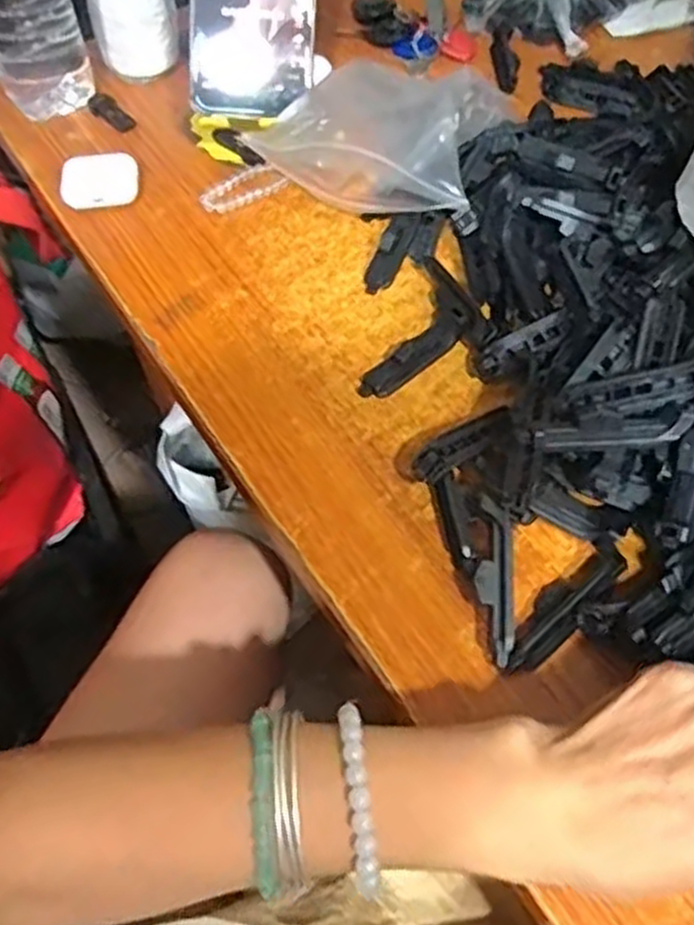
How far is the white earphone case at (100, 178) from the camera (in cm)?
53.4
